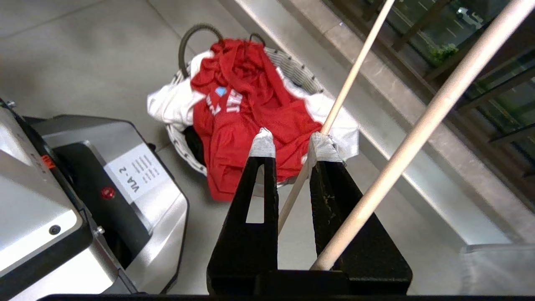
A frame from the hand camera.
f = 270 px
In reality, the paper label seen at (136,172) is 9.8 centimetres wide.
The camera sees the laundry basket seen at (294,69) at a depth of 69.2 centimetres.
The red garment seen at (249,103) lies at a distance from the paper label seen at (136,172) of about 29.0 centimetres.
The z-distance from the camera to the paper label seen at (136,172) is 59.3 centimetres.
